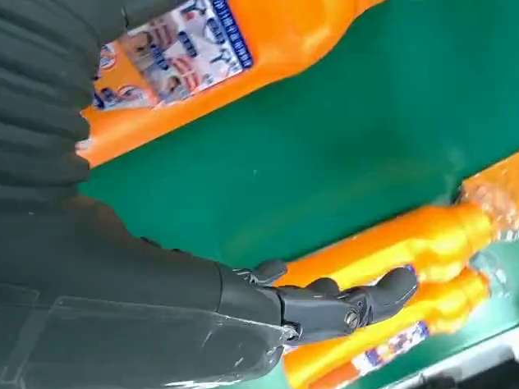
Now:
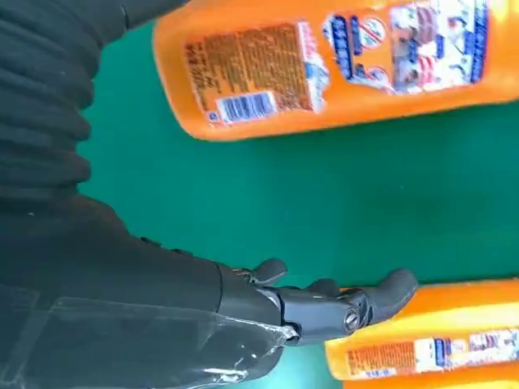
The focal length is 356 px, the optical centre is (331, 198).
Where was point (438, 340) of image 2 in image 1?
hidden
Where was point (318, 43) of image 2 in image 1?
hidden
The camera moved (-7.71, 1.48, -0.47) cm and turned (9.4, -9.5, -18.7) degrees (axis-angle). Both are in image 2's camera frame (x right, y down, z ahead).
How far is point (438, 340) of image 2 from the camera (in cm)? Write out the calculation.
Same point in image 1: hidden, so can't triangulate
Estimated depth ~ 28.0 cm
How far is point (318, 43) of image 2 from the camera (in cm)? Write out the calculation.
Same point in image 1: hidden, so can't triangulate
Estimated depth ~ 17.9 cm
